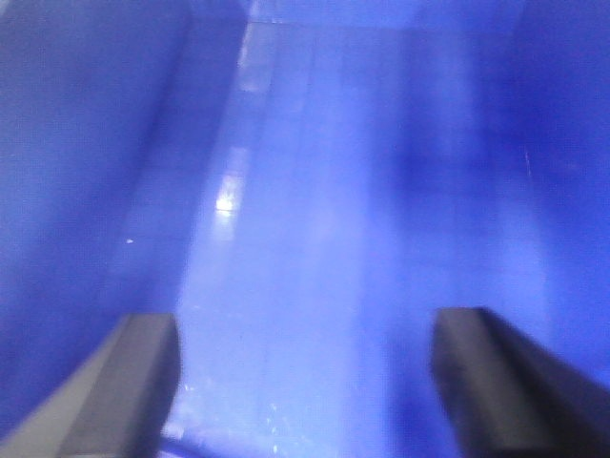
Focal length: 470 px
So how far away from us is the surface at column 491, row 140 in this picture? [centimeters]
39.1 cm
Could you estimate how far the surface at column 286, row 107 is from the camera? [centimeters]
41.3 cm
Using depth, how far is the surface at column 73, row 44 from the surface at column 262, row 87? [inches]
7.0 in
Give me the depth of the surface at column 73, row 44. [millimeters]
275 mm
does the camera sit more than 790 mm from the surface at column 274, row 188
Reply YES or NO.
NO
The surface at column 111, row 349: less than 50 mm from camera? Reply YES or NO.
NO
